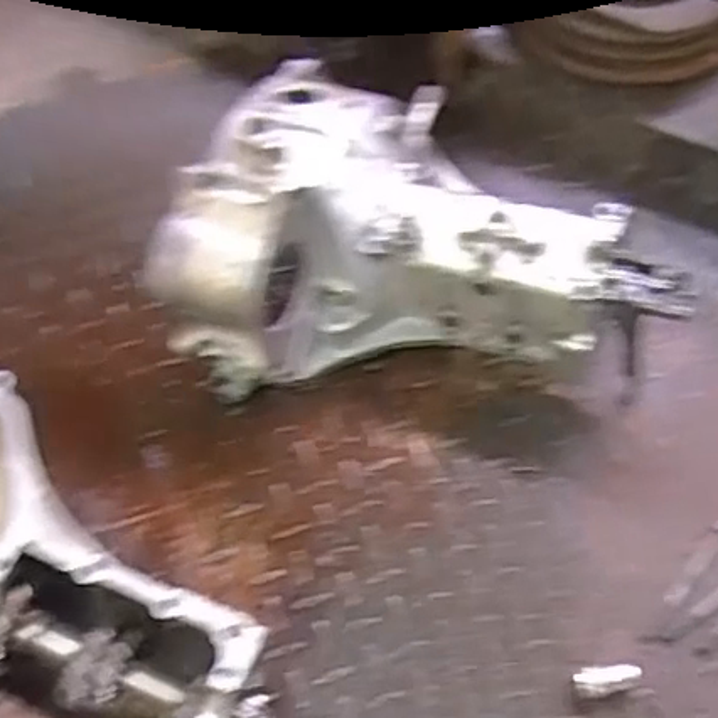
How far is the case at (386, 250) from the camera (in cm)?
76.6
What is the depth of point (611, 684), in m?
0.663
